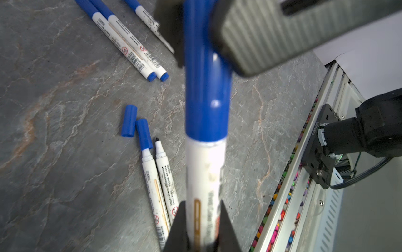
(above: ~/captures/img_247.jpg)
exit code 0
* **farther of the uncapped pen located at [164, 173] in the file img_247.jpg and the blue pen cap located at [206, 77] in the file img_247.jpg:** uncapped pen
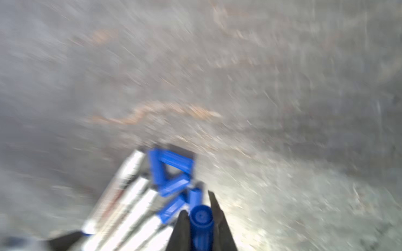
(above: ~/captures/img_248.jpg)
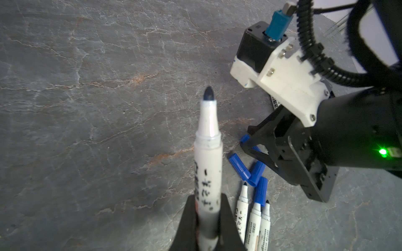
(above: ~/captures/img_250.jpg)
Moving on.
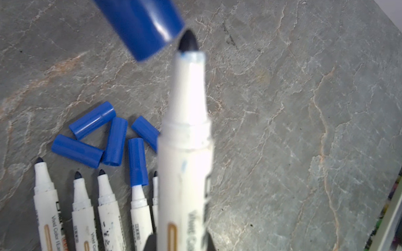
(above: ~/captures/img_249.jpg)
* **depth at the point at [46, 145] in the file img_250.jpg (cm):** 13
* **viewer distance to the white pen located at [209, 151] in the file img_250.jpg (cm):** 6
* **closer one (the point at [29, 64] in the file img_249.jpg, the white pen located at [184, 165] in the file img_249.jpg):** white pen located at [184, 165] in the file img_249.jpg
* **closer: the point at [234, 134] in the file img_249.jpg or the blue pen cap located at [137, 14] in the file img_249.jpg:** blue pen cap located at [137, 14] in the file img_249.jpg
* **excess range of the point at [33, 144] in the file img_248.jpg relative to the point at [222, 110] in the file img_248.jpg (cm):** 8
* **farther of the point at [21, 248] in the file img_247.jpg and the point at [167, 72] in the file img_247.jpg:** point at [167, 72] in the file img_247.jpg
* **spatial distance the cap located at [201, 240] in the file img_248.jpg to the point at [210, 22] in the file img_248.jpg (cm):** 18
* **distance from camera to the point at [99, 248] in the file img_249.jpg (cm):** 15
